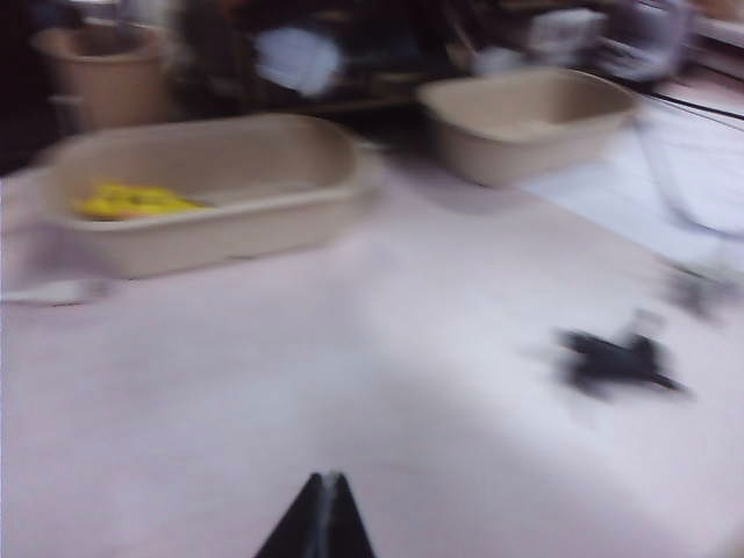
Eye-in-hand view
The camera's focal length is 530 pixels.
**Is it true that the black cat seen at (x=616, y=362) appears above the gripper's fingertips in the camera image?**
Yes.

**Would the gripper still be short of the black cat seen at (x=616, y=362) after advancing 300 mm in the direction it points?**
No

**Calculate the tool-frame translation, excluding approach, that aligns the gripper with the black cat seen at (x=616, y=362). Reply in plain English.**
You'd move 122 mm to the right and 81 mm down.

